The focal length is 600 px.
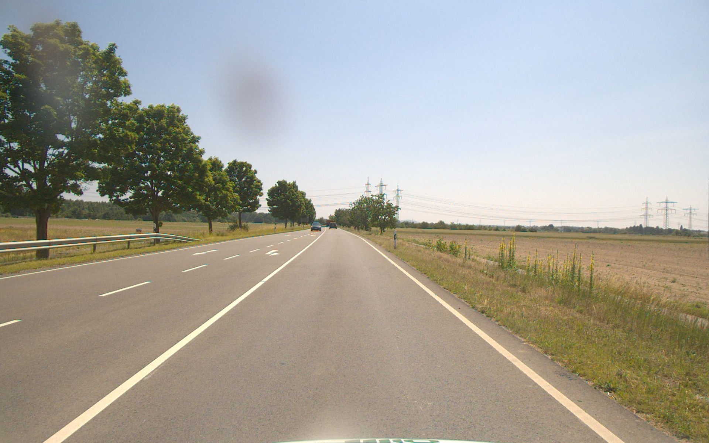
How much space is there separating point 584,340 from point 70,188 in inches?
993

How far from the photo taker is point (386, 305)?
1089cm

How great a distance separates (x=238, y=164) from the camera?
7183 cm

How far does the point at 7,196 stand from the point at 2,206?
755 mm

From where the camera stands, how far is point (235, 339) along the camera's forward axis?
7.72 m

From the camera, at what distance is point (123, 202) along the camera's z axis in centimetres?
4103

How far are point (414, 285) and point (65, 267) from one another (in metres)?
11.6

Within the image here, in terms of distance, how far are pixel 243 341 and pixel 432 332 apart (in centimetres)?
262

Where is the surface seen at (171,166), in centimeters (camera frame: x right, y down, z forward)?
(-1259, -329, 3986)

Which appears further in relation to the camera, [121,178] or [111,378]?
[121,178]

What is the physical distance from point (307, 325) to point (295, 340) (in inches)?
41.7

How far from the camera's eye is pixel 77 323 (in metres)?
8.69

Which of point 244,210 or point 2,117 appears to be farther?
point 244,210

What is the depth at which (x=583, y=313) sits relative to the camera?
10224 millimetres

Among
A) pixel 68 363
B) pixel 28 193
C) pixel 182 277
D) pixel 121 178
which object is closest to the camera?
pixel 68 363

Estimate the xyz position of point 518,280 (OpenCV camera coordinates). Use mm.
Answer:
(4004, 1506, 15086)

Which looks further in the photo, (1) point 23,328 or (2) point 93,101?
(2) point 93,101

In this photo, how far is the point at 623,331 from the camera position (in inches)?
342

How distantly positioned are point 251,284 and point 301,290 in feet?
6.29

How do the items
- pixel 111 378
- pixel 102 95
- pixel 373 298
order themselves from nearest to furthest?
pixel 111 378 → pixel 373 298 → pixel 102 95

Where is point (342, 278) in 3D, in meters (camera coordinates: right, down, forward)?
(-0.49, 1.56, 15.95)

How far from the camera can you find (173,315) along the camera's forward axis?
957 cm

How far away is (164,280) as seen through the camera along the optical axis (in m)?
15.3
